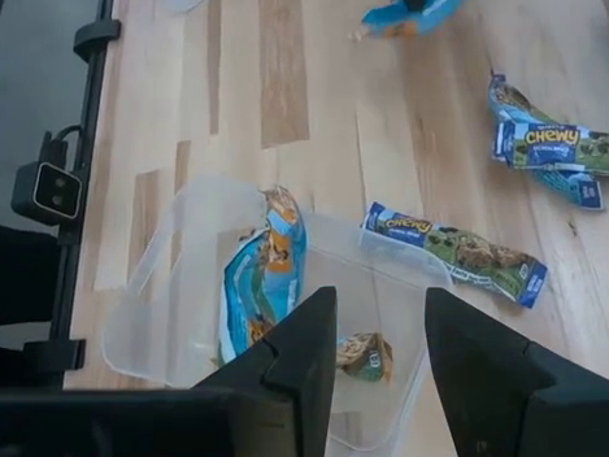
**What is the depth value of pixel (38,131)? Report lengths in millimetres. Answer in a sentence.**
In camera coordinates, pixel (38,131) has a depth of 1819 millimetres.

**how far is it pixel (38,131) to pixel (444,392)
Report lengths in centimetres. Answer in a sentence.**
The distance from pixel (38,131) to pixel (444,392) is 210.2 centimetres.

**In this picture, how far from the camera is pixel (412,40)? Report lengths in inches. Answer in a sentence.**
The distance between the lens and pixel (412,40) is 14.9 inches.

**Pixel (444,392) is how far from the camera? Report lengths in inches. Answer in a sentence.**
The camera sees pixel (444,392) at a depth of 3.5 inches.

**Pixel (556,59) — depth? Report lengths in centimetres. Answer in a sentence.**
In this image, the depth of pixel (556,59) is roughly 32.9 centimetres.

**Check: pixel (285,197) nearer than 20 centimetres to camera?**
No.

